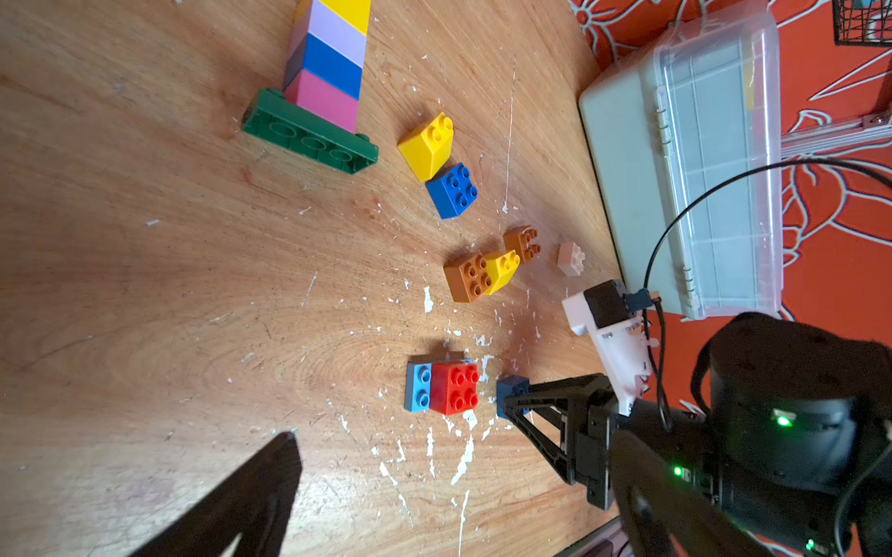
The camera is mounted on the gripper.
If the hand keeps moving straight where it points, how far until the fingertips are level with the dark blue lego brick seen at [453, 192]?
Still 18.8 centimetres.
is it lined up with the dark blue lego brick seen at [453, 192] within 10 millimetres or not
no
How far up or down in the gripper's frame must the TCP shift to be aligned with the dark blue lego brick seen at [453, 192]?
Go 2.7 centimetres up.
